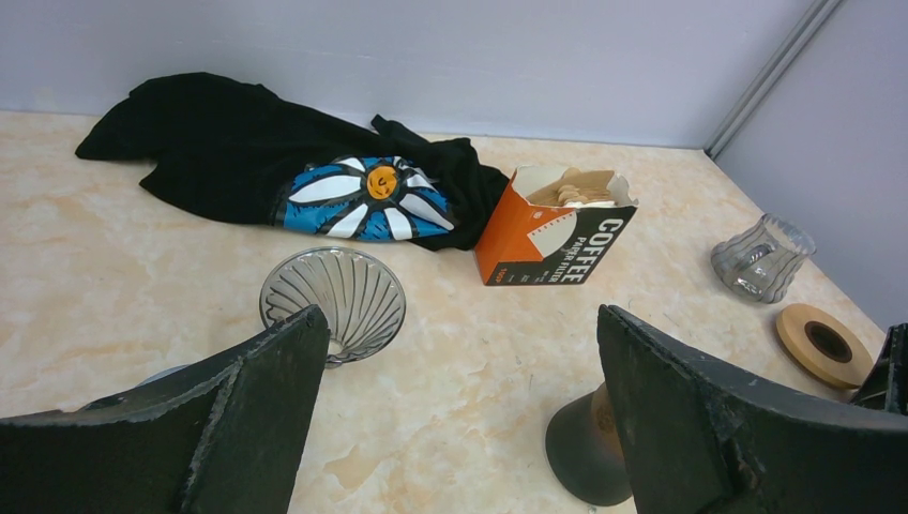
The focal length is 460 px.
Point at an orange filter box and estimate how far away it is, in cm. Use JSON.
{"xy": [543, 245], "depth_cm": 48.8}
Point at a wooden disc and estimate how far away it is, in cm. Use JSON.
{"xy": [827, 350], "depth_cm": 59.6}
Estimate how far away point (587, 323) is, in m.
0.528
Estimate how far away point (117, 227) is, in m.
0.447
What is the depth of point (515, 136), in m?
0.804
